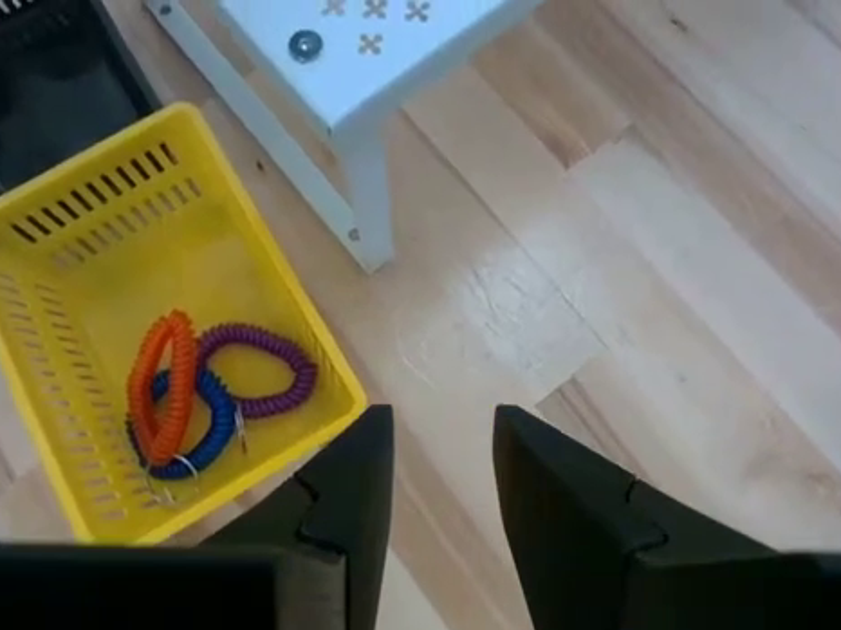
If the blue coil at (210, 448) were slid to the purple coil at (226, 334), which way would it move in the image, down or up?
up
Does the yellow basket at (129, 237) need to be pushed right or left to be horizontally centred in the photo?
right
To bring the orange coil at (157, 432) over to the purple coil at (226, 334), does the robot need to move it down or up in the image?
up
For reaching the orange coil at (157, 432), does the yellow basket at (129, 237) go up or down in the picture?
down
